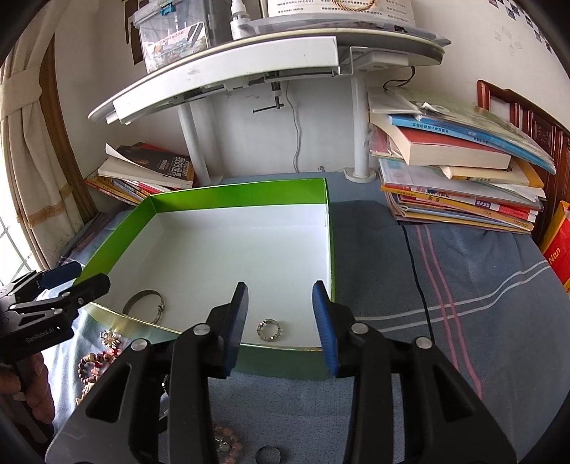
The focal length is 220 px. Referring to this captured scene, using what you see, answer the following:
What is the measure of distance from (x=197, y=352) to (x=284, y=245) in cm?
21.6

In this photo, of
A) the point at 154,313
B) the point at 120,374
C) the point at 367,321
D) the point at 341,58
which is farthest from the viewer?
the point at 154,313

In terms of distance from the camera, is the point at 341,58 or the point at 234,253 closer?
the point at 341,58

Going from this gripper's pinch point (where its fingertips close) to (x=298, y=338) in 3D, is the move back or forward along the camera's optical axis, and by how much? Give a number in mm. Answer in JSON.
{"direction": "forward", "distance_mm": 49}

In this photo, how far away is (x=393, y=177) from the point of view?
0.760 feet

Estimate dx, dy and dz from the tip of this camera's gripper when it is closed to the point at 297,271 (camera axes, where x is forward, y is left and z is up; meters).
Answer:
(0.112, -0.016, -0.007)

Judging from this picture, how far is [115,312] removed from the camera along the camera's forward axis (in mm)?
128

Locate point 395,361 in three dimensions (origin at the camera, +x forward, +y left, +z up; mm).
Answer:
(62, -42, -47)

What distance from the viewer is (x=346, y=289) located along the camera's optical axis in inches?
8.38

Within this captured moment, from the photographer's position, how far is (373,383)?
48 millimetres

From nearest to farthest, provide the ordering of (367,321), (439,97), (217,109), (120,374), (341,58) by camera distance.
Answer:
(120,374), (341,58), (367,321), (439,97), (217,109)

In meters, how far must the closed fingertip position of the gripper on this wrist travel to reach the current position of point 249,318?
0.092

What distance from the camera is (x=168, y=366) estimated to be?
0.204 ft

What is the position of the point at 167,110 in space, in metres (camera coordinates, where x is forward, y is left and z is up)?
(0.435, 0.288, 0.303)

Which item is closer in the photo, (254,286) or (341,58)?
(341,58)

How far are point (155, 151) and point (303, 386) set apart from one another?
566 mm

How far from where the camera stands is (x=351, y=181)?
1.336ft

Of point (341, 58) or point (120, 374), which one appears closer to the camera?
point (120, 374)

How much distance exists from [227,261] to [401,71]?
0.431 metres

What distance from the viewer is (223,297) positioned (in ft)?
0.738

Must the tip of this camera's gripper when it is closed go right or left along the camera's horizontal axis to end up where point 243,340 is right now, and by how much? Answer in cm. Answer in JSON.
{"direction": "left", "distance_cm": 3.7}

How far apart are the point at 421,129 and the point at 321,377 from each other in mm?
265

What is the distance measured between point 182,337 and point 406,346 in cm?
8.6

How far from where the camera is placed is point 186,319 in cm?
20.5

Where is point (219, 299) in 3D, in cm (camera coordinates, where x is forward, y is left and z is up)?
(22.2, 6.7, -7.3)

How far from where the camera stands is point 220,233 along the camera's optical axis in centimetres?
30.4

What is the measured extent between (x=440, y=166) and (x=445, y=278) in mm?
131
